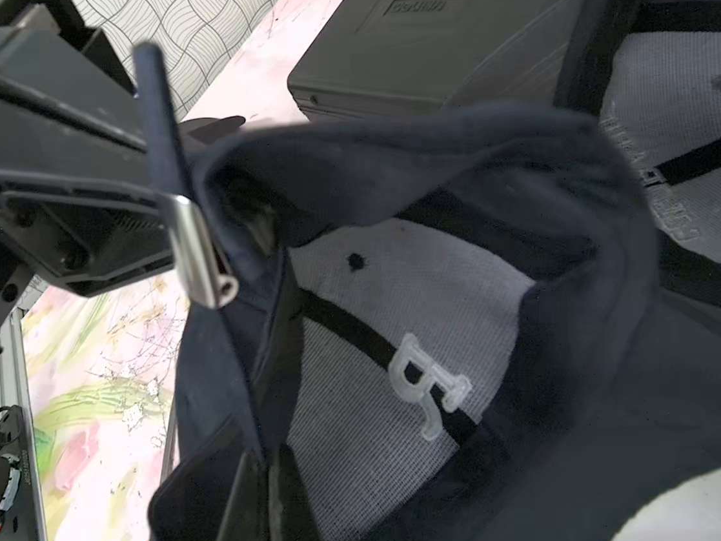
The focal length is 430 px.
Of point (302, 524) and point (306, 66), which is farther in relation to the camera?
point (306, 66)

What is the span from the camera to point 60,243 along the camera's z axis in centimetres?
11.1

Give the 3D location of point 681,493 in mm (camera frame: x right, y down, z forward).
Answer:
(135, 89, 239)

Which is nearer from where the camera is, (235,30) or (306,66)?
(306,66)

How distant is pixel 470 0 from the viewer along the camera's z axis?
0.355 m

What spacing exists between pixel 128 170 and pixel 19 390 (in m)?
0.606

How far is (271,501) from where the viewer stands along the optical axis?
0.264ft

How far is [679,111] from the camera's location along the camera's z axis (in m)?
0.298

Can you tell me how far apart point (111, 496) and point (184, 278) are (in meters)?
0.385

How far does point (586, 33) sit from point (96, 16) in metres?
0.613

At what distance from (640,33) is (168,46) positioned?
60.9cm

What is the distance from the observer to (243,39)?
71.0cm

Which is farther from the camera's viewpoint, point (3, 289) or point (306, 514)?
point (3, 289)

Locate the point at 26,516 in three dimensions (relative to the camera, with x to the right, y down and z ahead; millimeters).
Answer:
(-329, 229, 388)

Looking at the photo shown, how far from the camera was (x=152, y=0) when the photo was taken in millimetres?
579

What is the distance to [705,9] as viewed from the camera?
281 millimetres

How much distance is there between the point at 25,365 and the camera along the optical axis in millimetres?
528
